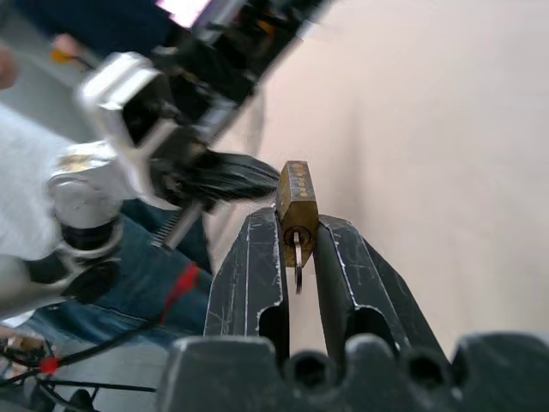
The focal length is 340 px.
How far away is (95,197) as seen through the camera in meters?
0.30

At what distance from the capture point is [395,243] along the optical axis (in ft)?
0.77

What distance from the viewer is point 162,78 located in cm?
19.9

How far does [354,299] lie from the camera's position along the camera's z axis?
0.205 ft

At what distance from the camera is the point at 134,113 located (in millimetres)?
194

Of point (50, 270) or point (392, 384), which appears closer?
point (392, 384)

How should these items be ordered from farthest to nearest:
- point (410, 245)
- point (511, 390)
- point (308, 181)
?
point (410, 245) > point (308, 181) > point (511, 390)

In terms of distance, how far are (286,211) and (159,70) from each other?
0.15 meters

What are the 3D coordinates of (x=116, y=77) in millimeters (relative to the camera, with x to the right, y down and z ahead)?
(-85, -71, 187)

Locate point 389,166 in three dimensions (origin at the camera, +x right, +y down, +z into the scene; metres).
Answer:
(0.098, -0.032, 0.278)

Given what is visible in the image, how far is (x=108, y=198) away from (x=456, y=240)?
28.3 centimetres

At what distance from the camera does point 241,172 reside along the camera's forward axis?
22.9 cm

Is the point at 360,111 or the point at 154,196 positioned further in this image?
the point at 360,111

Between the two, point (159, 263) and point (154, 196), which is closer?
point (154, 196)

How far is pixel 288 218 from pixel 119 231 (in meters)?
0.32

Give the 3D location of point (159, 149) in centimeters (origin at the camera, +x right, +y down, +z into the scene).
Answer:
(-7.2, -3.6, 22.1)

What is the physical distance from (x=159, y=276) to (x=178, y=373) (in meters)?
0.67

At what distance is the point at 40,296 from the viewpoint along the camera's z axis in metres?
0.35

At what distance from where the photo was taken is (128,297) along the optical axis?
2.108ft

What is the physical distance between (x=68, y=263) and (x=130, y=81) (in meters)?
0.25

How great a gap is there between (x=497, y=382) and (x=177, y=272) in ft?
2.27

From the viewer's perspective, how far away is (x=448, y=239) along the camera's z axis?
0.21 metres

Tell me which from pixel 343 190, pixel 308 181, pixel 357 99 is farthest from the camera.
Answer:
pixel 357 99
